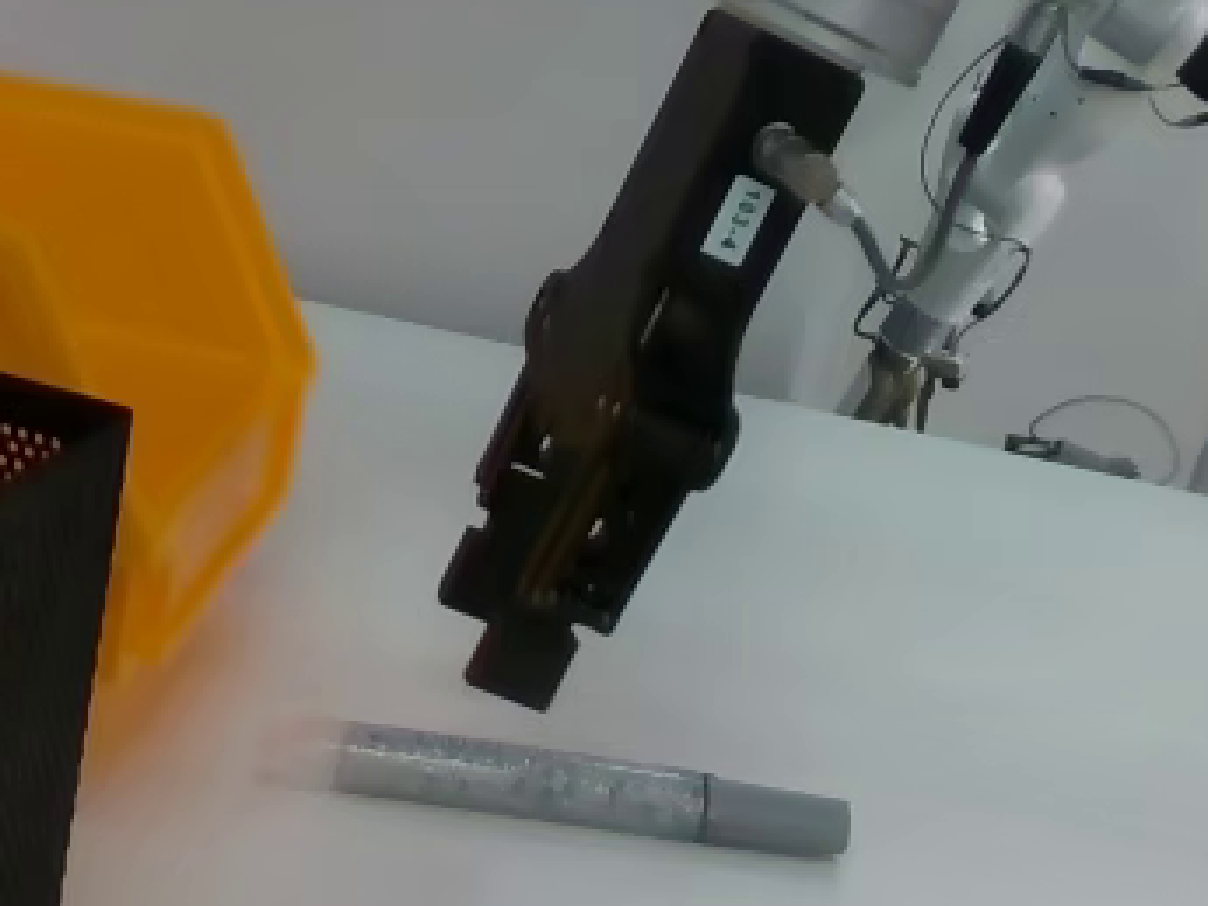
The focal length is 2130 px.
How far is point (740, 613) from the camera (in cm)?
59.1
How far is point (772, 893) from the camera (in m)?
0.451
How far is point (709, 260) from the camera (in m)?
0.403
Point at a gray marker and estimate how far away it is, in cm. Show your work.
Position in the image: (495, 778)
Edges: (294, 749), (849, 829)
Span in pixels = √((849 - 294)² + (829 - 749)²) = 561 px
True span ≈ 12.3 cm
Depth = focal length · true span / span in pixels = 2130 · 12.3 / 561 = 46.7 cm
